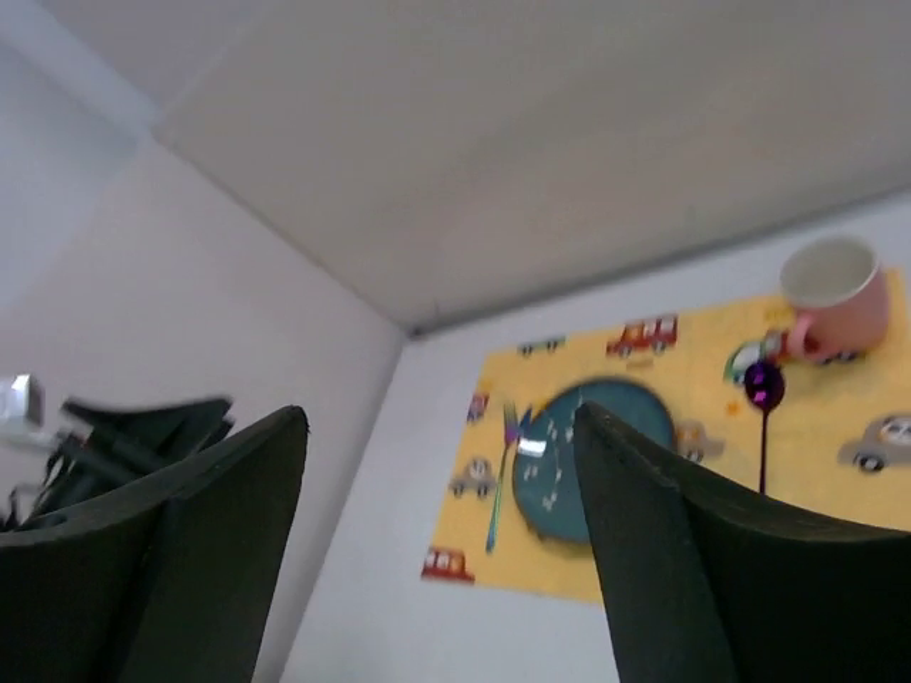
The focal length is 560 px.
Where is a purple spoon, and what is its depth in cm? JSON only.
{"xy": [763, 380], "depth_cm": 59.0}
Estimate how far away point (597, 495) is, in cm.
12.7
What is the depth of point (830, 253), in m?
0.526
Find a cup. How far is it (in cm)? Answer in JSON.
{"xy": [833, 281], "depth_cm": 53.0}
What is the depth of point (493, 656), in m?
0.623
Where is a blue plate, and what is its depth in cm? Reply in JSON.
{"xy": [545, 487], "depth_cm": 69.1}
